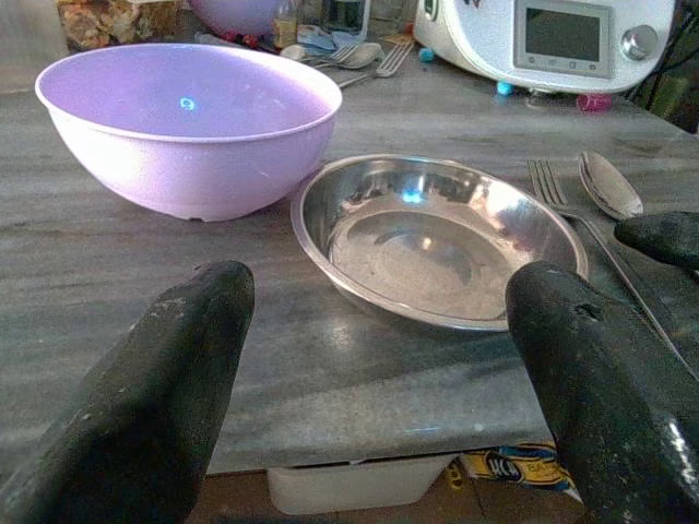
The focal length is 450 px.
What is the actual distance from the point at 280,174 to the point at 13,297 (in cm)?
11.8

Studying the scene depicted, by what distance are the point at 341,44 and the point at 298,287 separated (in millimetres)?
431

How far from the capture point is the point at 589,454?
2.63 inches

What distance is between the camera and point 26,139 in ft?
0.904

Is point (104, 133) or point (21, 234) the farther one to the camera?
point (21, 234)

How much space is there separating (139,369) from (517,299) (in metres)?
0.074

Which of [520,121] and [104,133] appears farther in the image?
[520,121]

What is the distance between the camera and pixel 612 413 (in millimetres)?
62

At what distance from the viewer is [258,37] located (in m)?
0.498

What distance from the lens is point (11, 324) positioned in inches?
6.47

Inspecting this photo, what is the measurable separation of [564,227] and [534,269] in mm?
146

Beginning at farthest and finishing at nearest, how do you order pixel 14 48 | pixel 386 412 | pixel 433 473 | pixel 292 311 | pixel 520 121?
1. pixel 433 473
2. pixel 520 121
3. pixel 14 48
4. pixel 292 311
5. pixel 386 412

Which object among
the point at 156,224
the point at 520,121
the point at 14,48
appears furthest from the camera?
the point at 520,121

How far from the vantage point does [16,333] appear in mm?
162

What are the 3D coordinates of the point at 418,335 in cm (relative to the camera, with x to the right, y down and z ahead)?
(2.8, 3.1, 18.6)

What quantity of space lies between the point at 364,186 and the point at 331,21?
432 millimetres

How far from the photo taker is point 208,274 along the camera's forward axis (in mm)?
88

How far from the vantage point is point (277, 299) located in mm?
193

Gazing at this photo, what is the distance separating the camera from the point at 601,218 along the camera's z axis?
0.295 metres

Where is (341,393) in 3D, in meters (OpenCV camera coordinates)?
(-0.004, 0.048, 0.161)

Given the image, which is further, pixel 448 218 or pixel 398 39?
pixel 398 39

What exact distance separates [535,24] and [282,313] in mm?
471

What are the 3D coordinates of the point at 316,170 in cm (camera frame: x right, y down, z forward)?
(-1.9, -4.7, 22.9)
